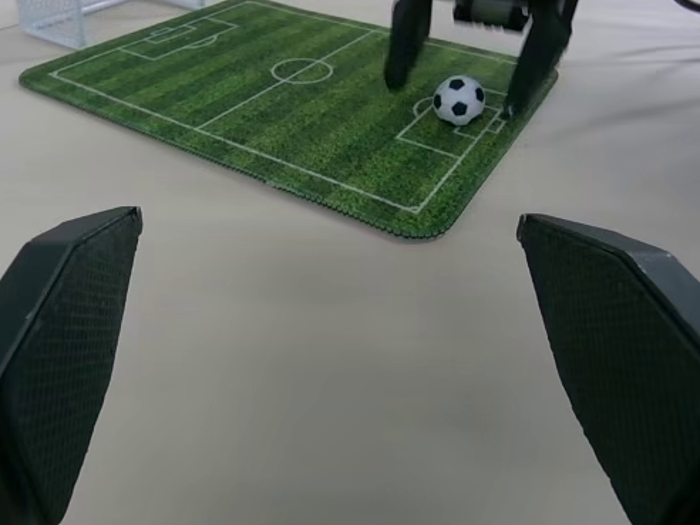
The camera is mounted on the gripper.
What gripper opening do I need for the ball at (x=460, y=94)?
around 22mm
